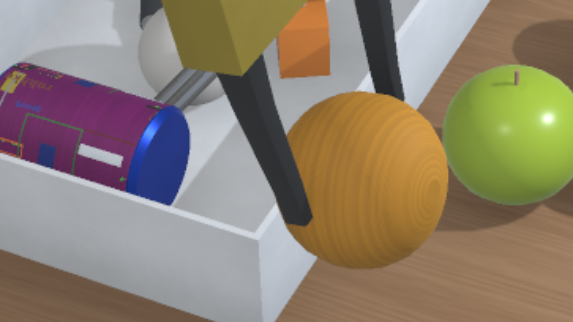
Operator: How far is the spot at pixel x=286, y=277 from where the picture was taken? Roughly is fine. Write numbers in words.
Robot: One hundred twenty-four centimetres.
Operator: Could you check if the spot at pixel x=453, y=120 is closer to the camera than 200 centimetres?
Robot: Yep.
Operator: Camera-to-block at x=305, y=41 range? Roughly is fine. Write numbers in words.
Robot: One hundred thirty-eight centimetres.
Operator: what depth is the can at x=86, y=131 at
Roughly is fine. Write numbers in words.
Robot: One hundred twenty-six centimetres.
